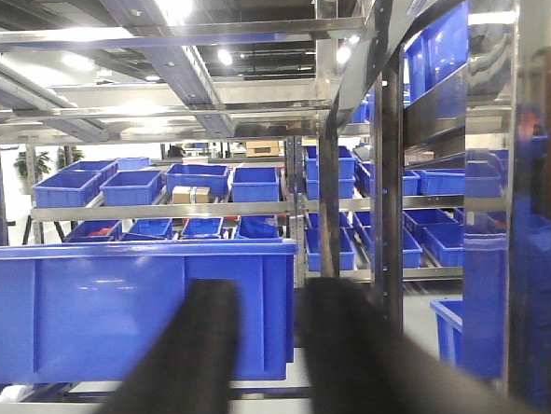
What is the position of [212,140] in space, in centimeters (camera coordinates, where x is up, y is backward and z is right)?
(14.9, -101.6, -14.2)

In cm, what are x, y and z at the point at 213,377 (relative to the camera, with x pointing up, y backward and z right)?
(-2.8, -7.8, -1.0)

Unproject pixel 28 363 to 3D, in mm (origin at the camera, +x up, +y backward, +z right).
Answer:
(-197, -590, -312)

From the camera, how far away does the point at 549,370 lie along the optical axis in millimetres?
215

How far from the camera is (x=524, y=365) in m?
0.216

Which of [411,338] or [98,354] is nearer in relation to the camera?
[411,338]

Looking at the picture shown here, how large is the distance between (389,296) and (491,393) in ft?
2.858

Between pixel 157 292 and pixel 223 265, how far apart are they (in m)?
0.091

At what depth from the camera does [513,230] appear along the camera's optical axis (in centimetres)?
20.3

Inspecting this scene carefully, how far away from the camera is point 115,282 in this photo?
23.39 inches

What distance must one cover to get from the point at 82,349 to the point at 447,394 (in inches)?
23.92

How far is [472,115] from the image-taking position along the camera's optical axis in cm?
23.5

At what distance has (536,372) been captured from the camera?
215mm

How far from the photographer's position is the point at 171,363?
8.2 centimetres

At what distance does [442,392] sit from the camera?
71 millimetres

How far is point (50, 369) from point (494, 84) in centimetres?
60.1

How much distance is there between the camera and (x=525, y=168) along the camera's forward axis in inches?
7.64

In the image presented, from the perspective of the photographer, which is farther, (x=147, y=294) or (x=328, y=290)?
(x=147, y=294)

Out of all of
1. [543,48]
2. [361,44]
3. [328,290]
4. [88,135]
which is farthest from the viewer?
[88,135]

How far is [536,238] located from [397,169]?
27.97 inches

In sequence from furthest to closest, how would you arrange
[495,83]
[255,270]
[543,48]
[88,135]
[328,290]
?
[88,135] → [255,270] → [495,83] → [543,48] → [328,290]

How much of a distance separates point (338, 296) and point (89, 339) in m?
0.565

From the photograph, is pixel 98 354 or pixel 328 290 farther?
pixel 98 354
